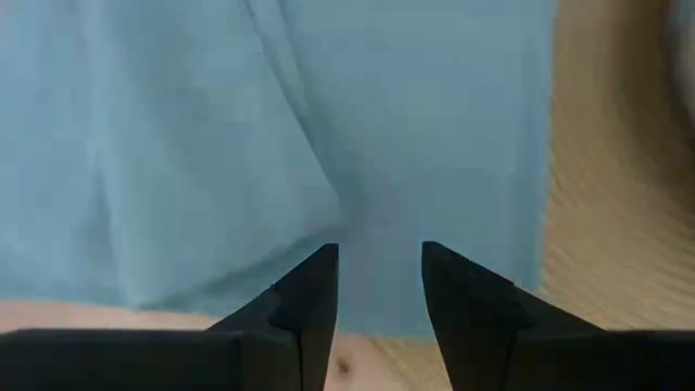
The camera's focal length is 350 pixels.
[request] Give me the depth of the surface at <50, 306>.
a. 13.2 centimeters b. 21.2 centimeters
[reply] a
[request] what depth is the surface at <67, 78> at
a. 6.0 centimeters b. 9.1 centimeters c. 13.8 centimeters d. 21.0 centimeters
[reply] c
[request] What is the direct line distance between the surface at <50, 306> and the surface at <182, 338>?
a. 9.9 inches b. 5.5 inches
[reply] b
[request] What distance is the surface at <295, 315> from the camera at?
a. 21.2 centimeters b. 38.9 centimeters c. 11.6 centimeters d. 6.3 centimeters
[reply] d
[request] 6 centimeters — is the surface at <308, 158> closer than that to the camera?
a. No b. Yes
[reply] a
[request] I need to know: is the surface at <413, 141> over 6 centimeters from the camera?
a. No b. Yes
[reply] b
